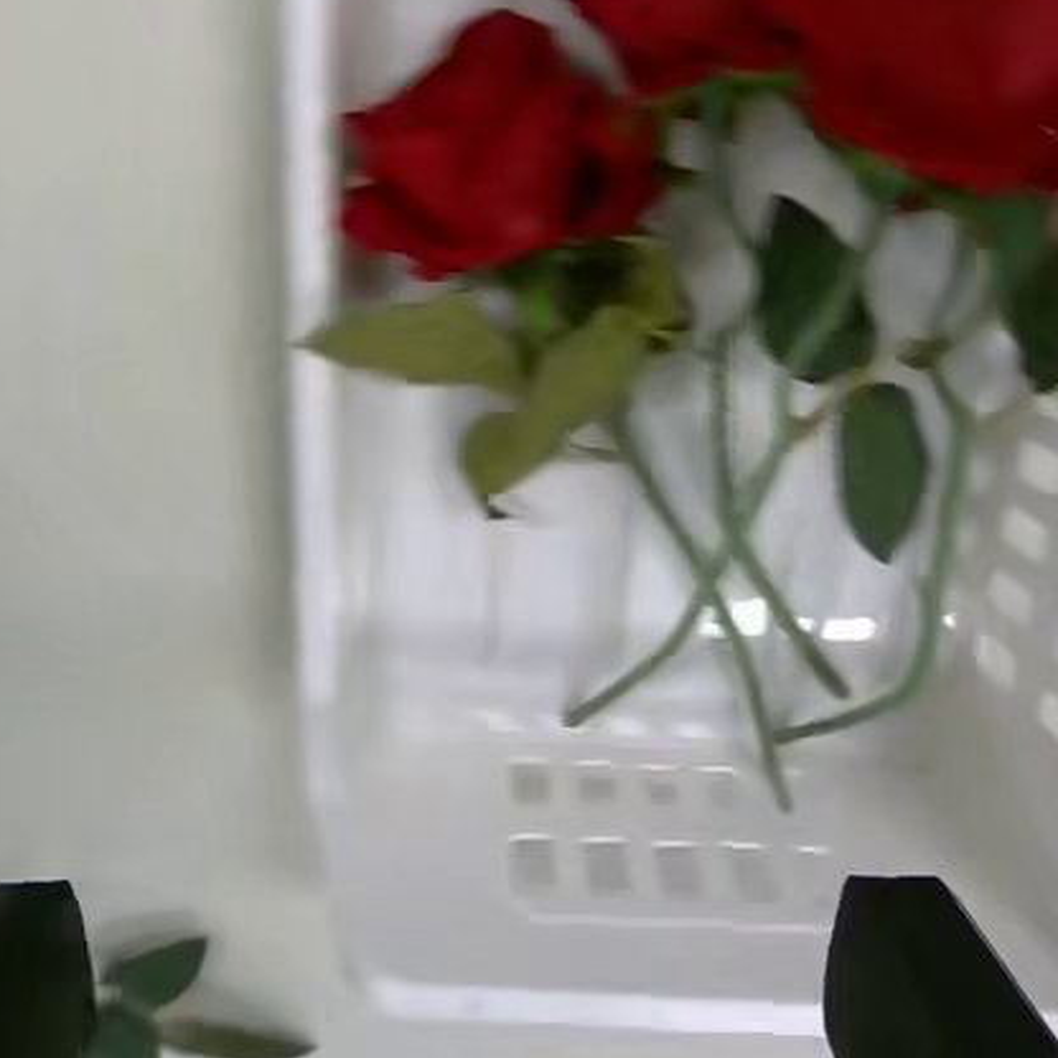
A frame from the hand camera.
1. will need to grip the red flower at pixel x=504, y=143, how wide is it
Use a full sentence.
The breadth of the red flower at pixel x=504, y=143 is about 85 mm.
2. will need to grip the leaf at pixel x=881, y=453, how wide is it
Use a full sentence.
The breadth of the leaf at pixel x=881, y=453 is about 30 mm.
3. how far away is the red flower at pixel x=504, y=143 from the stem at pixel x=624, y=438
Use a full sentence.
The red flower at pixel x=504, y=143 lies at a distance from the stem at pixel x=624, y=438 of about 128 mm.
